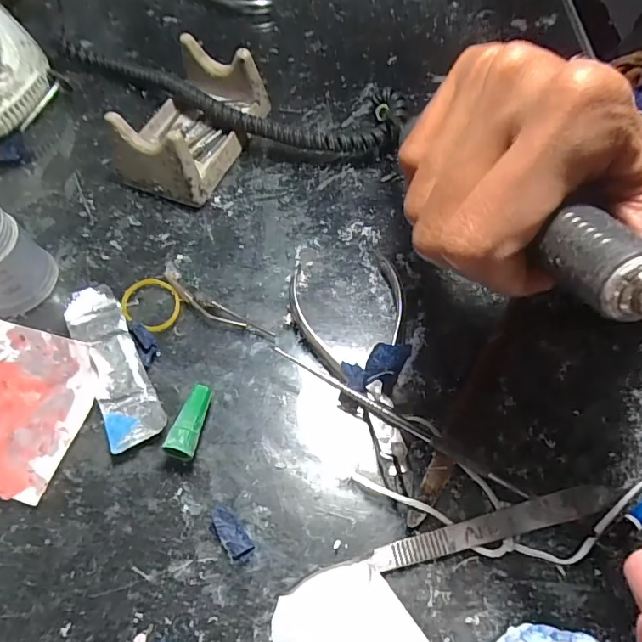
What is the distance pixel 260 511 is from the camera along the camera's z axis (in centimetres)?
21.0

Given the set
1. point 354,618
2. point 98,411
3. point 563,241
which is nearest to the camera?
point 563,241

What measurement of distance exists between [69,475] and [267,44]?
13.07 inches

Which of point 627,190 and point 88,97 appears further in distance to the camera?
point 88,97

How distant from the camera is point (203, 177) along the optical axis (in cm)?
29.3

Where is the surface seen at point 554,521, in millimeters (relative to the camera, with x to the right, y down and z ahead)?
(94, 81, 197)

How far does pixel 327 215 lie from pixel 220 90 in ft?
0.396

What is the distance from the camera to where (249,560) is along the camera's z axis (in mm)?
200

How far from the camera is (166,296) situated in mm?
263

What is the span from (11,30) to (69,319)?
0.212 m

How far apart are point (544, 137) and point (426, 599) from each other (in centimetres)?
17.1

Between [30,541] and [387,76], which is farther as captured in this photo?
[387,76]

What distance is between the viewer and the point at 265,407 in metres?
0.232

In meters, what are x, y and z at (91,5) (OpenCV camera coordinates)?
(-0.195, -0.268, 0.414)

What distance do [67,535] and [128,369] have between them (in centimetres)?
7.6

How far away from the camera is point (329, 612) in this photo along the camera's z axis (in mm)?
179

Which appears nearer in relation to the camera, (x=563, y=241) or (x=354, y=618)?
(x=563, y=241)

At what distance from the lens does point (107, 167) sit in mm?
312

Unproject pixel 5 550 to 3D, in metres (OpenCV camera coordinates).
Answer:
(-0.132, 0.096, 0.204)

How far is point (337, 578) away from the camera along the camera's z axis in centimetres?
18.5

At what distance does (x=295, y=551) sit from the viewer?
20.2 cm

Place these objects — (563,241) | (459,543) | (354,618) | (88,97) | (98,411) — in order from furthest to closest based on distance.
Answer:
(88,97) → (98,411) → (459,543) → (354,618) → (563,241)

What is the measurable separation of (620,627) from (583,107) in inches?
7.40
